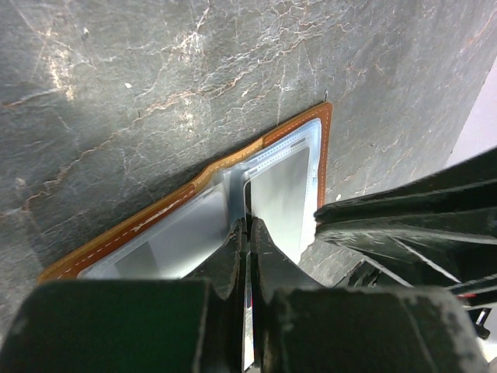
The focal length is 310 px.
For the fingertips to be even with the pale grey plastic card, the arm must advance 29 mm.
From the end effector fingertips to the brown leather-like bifold card holder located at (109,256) it is 64 mm.
To reach the pale grey plastic card, the hand has to go right.
